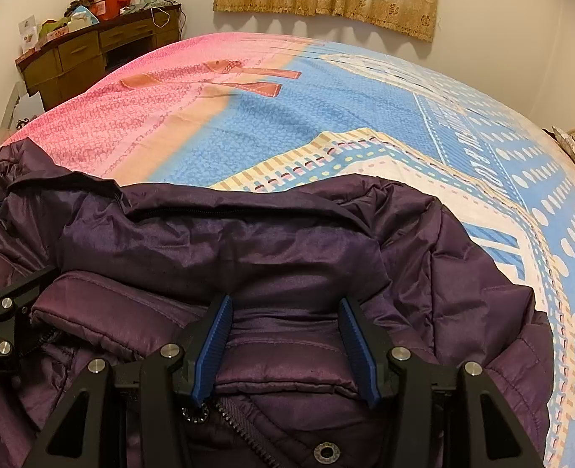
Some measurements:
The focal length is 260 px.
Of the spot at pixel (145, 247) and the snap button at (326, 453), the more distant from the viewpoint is the spot at pixel (145, 247).
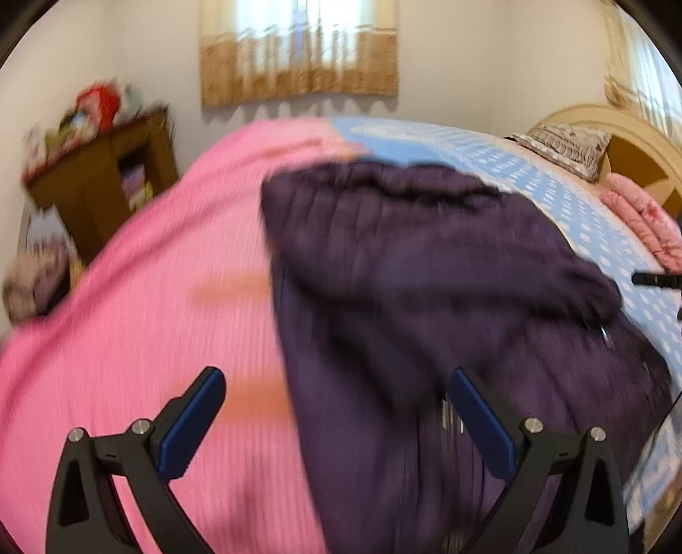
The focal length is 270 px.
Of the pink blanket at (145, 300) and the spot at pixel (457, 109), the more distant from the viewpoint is the spot at pixel (457, 109).
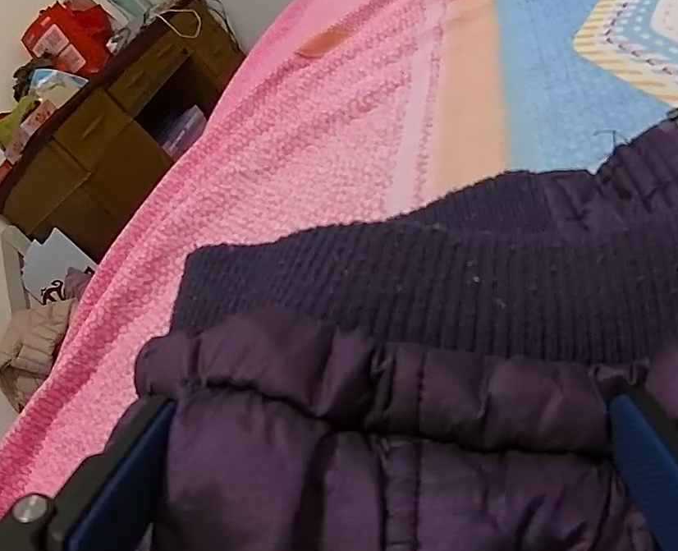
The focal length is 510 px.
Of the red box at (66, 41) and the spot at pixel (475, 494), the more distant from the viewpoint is the red box at (66, 41).
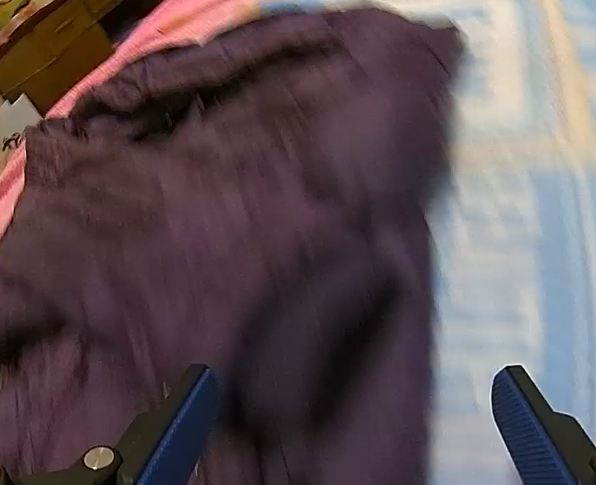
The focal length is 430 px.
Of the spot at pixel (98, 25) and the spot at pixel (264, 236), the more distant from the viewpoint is the spot at pixel (98, 25).
